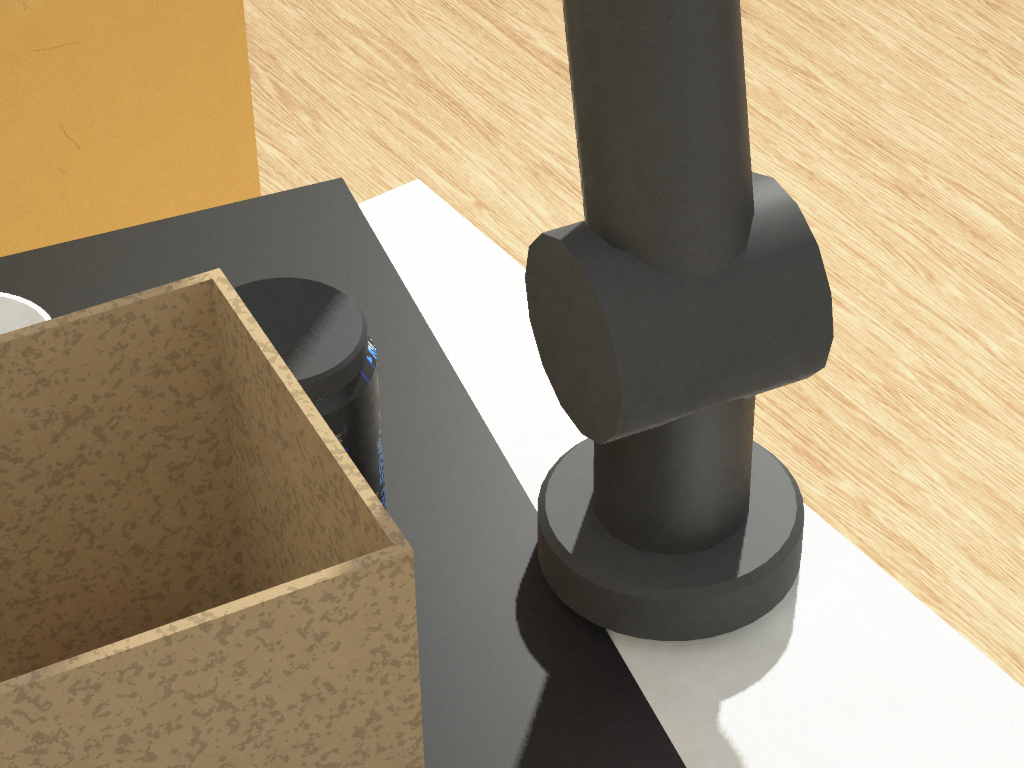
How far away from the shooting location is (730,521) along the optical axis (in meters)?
1.300

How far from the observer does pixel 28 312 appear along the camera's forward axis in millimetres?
1331

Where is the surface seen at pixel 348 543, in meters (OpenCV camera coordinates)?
(-0.067, 0.065, 1.097)

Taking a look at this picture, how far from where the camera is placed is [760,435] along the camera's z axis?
2.677m

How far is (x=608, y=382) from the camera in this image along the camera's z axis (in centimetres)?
120.4

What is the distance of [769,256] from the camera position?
1.212 metres

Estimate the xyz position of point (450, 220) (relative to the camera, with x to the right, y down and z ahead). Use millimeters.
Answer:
(-36, -95, 1567)

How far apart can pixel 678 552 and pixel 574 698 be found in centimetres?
8.7

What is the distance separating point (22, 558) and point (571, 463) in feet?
0.946

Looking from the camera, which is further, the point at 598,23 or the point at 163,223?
the point at 163,223

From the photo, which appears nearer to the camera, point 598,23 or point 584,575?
point 598,23

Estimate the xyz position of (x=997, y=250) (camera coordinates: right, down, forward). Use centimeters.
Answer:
(52.3, -14.4, 290.3)

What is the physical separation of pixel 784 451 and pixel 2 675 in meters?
1.499

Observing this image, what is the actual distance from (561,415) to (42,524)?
1.086 ft

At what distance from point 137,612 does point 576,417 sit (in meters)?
0.226

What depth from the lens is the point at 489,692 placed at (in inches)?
50.34

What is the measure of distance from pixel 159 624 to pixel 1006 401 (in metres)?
1.585

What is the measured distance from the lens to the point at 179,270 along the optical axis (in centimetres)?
153.3

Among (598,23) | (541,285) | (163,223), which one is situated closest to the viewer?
(598,23)

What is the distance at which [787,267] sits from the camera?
121.3 cm

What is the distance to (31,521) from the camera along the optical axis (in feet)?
3.943

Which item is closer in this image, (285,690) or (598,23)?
(285,690)

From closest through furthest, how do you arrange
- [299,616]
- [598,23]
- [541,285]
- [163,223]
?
[299,616]
[598,23]
[541,285]
[163,223]
